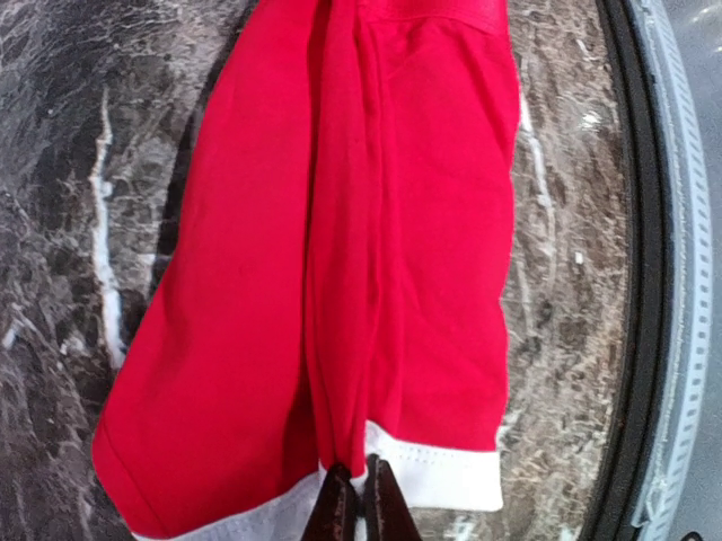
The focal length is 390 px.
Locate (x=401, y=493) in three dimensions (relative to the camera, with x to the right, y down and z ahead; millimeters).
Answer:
(11, 48, 75)

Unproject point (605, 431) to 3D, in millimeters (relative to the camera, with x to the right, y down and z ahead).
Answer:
(130, 81, 157)

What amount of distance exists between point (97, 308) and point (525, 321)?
153 millimetres

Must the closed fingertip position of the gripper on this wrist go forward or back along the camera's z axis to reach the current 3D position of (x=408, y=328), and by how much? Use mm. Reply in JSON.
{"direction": "forward", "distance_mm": 21}

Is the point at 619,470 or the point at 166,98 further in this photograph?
the point at 619,470

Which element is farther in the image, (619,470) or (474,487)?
(619,470)

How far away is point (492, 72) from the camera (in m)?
0.128

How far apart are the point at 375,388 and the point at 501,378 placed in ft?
0.149

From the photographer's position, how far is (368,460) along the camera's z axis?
3.63 inches

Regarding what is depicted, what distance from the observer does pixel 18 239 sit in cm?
9.2

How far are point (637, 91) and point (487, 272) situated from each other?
199 millimetres

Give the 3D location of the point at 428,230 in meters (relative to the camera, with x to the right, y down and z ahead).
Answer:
(0.024, -0.013, 0.118)

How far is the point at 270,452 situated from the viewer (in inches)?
4.07

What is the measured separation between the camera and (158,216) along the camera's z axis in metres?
0.107

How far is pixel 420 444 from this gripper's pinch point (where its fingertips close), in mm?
26

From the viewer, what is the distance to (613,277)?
0.163 metres

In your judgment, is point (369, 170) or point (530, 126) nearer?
point (369, 170)

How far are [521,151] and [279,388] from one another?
0.133 meters

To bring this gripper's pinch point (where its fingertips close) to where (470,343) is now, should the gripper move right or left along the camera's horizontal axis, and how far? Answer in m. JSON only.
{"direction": "right", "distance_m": 0.035}

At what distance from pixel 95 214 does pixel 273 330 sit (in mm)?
67

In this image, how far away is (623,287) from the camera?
165 millimetres

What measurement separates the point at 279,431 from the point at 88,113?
120 millimetres

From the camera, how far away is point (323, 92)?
0.371ft

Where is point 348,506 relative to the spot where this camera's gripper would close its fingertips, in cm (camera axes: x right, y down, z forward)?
(-0.3, -0.2, -1.7)

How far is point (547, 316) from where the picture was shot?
0.147 metres
